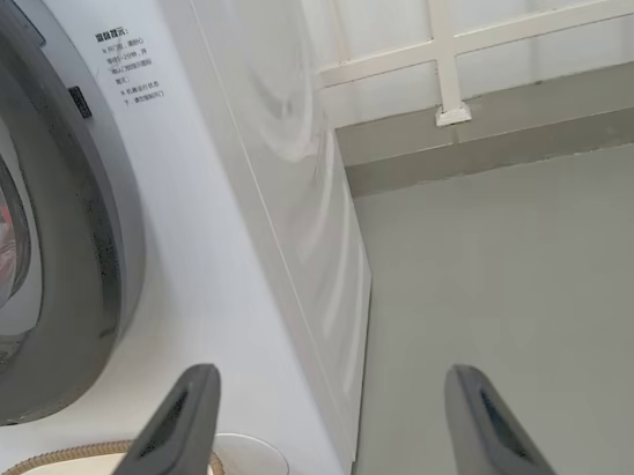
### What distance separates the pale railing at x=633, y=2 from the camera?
It's roughly 110 centimetres from the lens.

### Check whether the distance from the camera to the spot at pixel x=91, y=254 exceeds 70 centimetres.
No.

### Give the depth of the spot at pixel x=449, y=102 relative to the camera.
The spot at pixel x=449, y=102 sits about 120 centimetres away.

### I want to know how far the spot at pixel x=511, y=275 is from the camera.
Maybe 85 centimetres.

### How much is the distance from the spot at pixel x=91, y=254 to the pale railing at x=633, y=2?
112 centimetres

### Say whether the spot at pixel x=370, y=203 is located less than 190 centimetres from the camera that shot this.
Yes.

